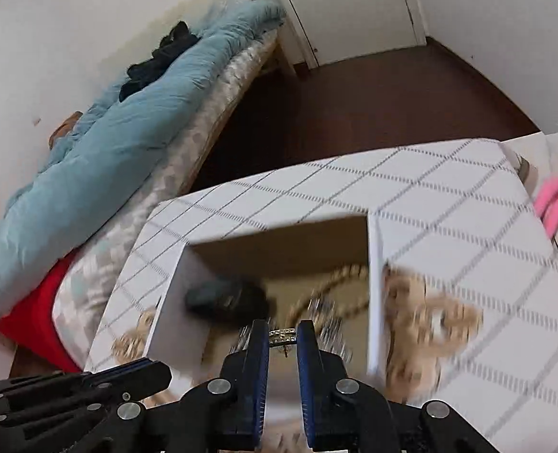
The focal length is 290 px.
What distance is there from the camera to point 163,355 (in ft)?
0.71

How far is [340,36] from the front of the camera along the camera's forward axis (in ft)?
5.84

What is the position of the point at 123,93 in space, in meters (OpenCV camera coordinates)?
(-0.832, -0.735, 1.317)

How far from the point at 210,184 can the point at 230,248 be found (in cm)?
116.3

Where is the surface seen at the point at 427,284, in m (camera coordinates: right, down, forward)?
(0.126, 0.047, 0.223)

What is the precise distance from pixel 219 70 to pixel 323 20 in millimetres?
1274

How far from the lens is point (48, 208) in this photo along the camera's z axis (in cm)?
41.8

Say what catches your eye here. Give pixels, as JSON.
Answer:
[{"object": "small gold stone-set ring", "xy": [283, 334]}]

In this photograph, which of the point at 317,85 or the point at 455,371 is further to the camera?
the point at 317,85

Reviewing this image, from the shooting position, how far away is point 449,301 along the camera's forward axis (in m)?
0.20

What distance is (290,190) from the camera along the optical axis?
1.236 ft

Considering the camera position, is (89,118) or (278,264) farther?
(89,118)

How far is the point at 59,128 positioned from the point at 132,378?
85.20 inches

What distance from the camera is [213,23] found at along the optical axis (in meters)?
1.52

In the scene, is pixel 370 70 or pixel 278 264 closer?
pixel 278 264

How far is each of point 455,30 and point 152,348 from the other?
1.88m

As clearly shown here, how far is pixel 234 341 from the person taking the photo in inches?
10.24

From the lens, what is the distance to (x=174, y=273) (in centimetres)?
25.2
